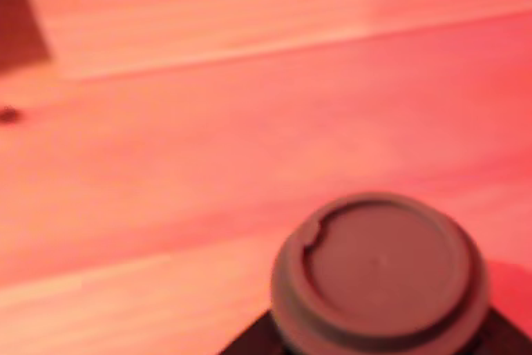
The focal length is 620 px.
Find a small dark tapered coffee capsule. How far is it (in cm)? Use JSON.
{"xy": [382, 301], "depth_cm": 9.1}
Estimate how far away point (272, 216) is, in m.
0.16
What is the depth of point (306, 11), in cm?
21.1
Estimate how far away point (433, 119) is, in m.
0.19
